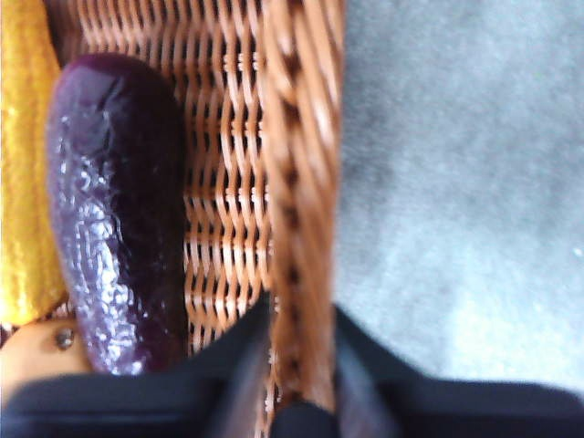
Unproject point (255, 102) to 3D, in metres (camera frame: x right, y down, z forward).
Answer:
(-0.014, -0.037, 0.134)

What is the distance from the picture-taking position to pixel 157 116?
0.120 m

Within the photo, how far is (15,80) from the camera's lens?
137mm

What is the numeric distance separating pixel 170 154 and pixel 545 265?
0.120 meters

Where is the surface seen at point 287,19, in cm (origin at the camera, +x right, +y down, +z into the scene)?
(-0.2, -3.8, 8.0)

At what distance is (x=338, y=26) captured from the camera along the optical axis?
80mm

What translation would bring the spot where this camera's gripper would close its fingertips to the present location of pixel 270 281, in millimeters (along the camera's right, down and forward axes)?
(-10, -4, 9)

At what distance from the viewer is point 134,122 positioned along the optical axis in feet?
0.378

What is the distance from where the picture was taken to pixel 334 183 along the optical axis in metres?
0.088

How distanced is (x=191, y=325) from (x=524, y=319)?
4.53 inches

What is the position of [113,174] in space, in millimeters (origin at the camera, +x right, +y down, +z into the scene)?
(-52, -12, 116)

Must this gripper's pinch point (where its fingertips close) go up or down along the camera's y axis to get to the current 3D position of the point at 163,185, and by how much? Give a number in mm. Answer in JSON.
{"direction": "up", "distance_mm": 36}

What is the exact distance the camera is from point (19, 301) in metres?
0.152

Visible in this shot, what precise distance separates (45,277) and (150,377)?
0.121m

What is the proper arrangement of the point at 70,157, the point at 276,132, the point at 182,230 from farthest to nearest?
the point at 182,230
the point at 70,157
the point at 276,132

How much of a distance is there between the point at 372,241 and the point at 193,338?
7.6 cm

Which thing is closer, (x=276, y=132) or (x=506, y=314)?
(x=276, y=132)

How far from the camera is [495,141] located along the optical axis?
0.123 m

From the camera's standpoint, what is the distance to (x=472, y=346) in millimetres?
142

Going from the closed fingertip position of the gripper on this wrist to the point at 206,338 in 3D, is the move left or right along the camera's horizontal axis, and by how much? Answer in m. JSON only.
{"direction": "left", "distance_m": 0.035}

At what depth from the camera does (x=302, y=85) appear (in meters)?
0.083

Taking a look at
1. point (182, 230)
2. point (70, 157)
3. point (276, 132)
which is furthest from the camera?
point (182, 230)

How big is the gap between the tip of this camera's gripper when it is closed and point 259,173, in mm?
43

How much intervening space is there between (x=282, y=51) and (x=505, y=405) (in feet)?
0.233

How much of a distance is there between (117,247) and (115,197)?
15mm

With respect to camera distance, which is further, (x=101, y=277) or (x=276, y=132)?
(x=101, y=277)

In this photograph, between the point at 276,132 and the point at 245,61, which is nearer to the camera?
the point at 276,132
